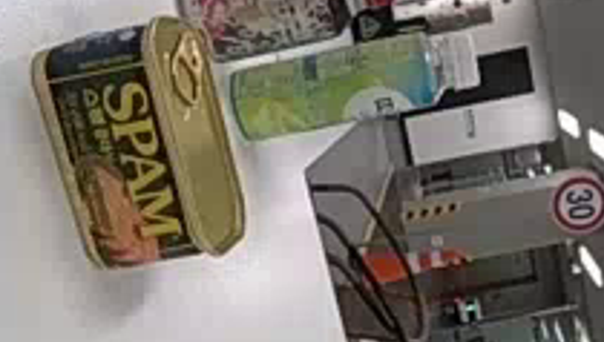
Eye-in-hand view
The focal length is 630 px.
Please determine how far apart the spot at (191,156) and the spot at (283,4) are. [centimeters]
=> 17.7 cm
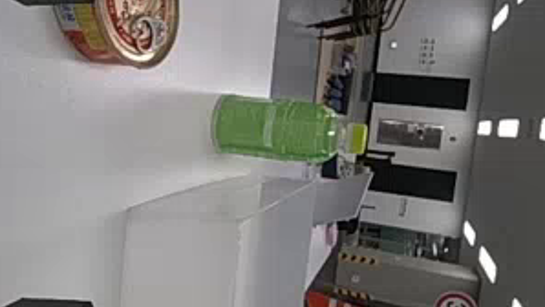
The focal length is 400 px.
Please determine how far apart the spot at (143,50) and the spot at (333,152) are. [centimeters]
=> 21.7 cm
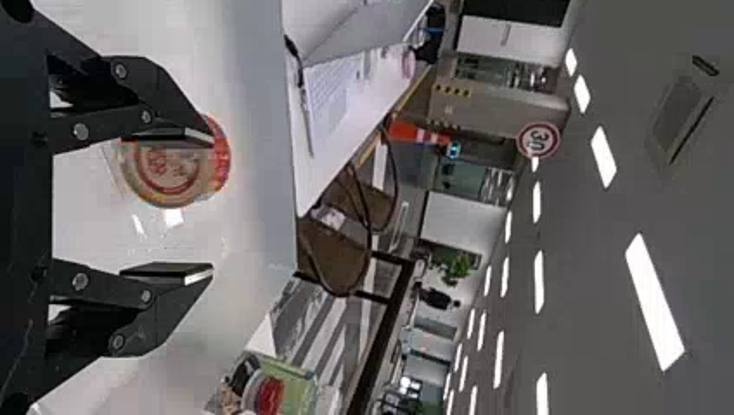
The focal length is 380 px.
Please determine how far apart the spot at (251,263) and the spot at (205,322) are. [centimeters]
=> 9.1 cm
